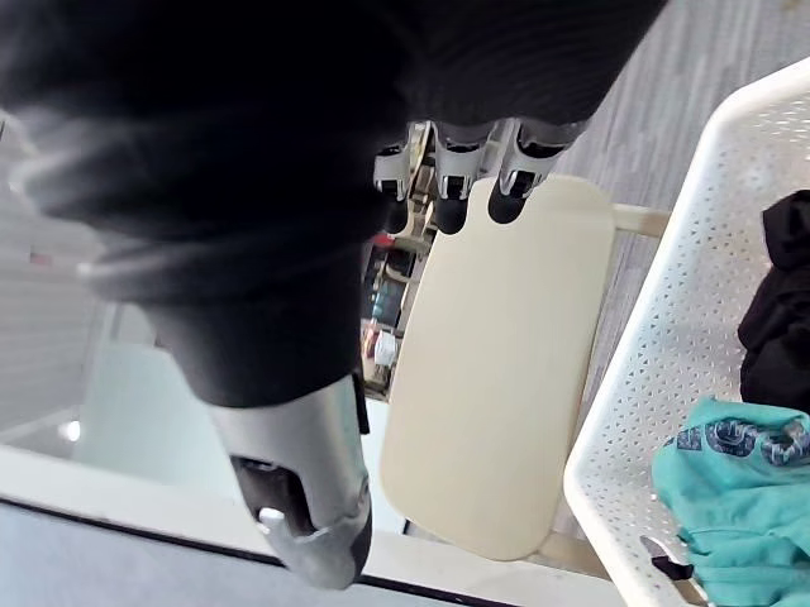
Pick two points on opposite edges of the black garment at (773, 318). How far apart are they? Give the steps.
True size ≈ 15.3 cm
Endpoints: (773, 205), (773, 405)
Size in pixels = 405 - 205 = 200 px
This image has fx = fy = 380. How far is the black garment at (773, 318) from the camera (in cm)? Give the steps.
Depth = focal length · true size / size in pixels = 380 · 15.3 / 200 = 29.1 cm
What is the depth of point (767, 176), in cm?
28.0
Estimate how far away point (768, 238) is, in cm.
27.4
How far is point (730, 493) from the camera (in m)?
0.282
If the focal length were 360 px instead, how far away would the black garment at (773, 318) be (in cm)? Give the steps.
Depth = focal length · true size / size in pixels = 360 · 15.3 / 200 = 27.5 cm
